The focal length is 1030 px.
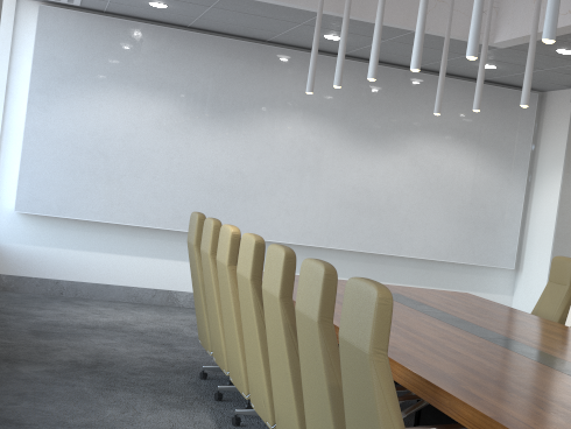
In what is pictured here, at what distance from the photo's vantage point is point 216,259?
7.76 m

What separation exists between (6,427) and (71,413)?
61cm

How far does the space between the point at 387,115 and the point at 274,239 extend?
7.27ft

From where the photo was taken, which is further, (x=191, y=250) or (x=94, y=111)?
(x=94, y=111)

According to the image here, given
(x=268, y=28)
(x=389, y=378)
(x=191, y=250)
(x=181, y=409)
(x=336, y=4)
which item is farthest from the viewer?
(x=268, y=28)

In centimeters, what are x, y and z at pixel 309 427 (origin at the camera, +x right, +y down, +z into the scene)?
(12, 105, 509)

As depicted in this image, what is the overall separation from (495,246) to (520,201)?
0.73m

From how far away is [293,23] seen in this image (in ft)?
38.0

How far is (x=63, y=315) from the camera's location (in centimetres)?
1155

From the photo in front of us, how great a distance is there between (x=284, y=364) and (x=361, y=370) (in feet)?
5.01

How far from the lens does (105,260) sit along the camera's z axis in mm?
13169

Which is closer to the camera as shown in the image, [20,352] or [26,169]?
[20,352]

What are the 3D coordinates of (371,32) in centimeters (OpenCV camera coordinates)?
(94, -199, 1131)

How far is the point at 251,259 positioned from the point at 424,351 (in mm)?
1180

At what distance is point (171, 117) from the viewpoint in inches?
513

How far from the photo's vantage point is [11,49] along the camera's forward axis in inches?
504

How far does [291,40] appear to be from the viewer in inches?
508

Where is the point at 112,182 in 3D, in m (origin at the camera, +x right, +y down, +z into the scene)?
(-2.09, -0.39, 12.93)

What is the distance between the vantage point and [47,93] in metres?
12.7

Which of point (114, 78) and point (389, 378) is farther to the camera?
point (114, 78)

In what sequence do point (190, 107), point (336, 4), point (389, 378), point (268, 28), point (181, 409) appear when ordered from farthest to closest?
1. point (190, 107)
2. point (268, 28)
3. point (336, 4)
4. point (181, 409)
5. point (389, 378)

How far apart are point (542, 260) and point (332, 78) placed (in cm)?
372

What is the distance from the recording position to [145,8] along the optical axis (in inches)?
477
